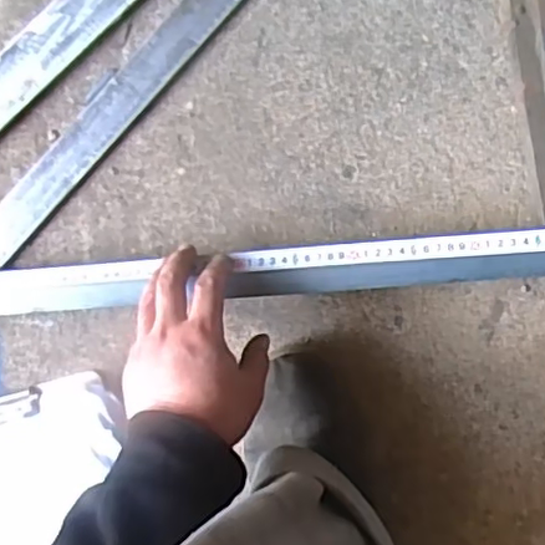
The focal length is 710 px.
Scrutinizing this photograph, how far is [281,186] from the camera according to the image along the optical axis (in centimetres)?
63.8

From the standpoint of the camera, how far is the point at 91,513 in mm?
459

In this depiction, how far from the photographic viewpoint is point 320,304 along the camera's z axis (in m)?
0.642

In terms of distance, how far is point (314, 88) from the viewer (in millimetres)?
625

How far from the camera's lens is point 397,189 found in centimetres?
62.4

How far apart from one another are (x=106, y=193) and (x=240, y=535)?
1.238 feet

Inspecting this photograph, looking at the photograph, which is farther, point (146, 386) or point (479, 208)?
point (479, 208)

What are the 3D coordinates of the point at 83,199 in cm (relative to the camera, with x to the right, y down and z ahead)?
(-16.9, -6.6, 66.3)

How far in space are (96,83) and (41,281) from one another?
18.5cm

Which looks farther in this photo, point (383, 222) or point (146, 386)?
point (383, 222)

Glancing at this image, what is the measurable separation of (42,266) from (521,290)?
1.423ft

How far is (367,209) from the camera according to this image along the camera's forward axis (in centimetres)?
63.0

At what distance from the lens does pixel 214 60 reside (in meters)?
0.636

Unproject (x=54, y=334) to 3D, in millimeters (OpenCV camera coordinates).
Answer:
(-201, 57, 684)

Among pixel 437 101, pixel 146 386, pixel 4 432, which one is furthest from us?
pixel 4 432

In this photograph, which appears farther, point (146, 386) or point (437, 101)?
point (437, 101)

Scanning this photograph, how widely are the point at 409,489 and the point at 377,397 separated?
88mm

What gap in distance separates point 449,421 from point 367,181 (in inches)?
9.01

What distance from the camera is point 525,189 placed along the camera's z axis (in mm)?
607

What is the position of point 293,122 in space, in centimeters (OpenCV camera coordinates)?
(1.9, -13.3, 63.1)

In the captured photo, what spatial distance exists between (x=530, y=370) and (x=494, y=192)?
16.2 cm

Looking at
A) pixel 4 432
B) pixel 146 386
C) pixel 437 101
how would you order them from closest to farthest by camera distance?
pixel 146 386 → pixel 437 101 → pixel 4 432

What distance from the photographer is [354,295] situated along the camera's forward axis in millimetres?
641
